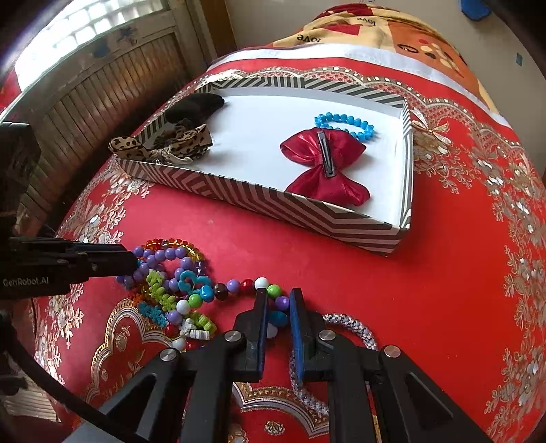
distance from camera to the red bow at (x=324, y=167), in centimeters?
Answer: 15.4 centimeters
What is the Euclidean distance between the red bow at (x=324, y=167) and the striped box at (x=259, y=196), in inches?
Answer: 2.3 inches
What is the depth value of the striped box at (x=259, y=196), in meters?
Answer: 0.140 meters
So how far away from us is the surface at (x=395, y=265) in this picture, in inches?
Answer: 5.1 inches
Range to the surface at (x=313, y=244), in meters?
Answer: 0.146 meters
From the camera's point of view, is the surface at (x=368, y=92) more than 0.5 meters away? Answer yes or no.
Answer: no
